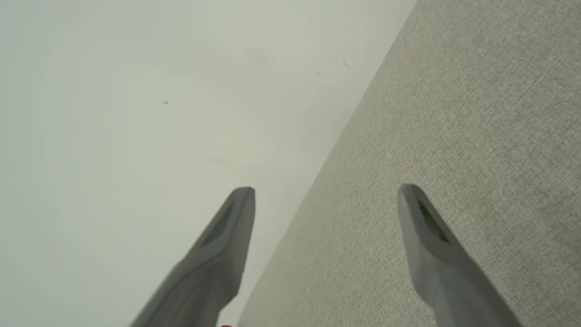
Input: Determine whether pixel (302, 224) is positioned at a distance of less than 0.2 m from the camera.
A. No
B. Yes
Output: A
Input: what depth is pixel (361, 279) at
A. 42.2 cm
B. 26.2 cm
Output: B
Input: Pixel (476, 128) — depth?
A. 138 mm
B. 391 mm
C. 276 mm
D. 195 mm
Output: D
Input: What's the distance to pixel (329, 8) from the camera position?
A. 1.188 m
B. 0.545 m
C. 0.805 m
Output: B
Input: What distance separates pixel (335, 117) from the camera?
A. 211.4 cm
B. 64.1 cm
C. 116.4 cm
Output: B
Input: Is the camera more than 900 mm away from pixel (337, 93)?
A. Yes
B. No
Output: B
